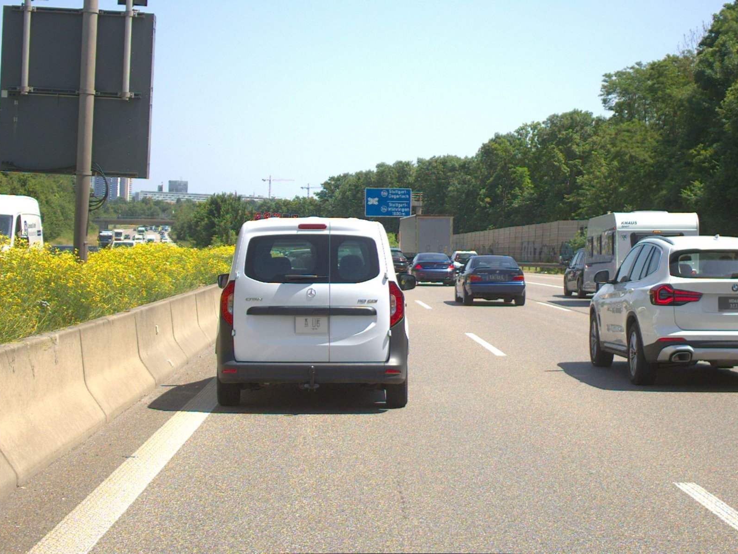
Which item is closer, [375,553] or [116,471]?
[375,553]

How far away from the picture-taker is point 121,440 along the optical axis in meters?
12.4

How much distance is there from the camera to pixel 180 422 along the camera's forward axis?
13.7 metres

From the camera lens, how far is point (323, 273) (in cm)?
1413

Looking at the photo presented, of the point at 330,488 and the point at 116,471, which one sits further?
the point at 116,471

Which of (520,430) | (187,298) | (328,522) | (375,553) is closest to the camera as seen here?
(375,553)

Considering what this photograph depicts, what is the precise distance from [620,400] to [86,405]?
5.90 meters

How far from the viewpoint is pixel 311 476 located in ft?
34.8

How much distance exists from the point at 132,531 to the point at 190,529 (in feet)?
1.02

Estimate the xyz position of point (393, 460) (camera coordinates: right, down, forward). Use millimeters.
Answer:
(176, 1311, 11348)

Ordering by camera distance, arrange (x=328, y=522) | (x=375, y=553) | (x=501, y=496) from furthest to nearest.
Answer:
(x=501, y=496) > (x=328, y=522) > (x=375, y=553)

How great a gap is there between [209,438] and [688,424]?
13.9 feet

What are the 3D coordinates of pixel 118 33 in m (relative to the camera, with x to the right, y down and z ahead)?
(-3.02, -2.91, 19.11)

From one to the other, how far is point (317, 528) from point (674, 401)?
7826mm

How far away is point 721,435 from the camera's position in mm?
12998

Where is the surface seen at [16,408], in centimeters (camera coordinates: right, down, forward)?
(-228, 84, 1027)

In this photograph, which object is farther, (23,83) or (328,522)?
(23,83)

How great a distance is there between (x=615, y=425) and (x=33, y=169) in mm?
8553

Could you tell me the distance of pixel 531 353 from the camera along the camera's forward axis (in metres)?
22.9

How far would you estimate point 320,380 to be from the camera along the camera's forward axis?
13.8 metres

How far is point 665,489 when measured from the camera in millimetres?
10098

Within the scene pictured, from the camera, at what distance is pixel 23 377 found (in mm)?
10549

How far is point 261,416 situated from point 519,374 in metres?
5.58
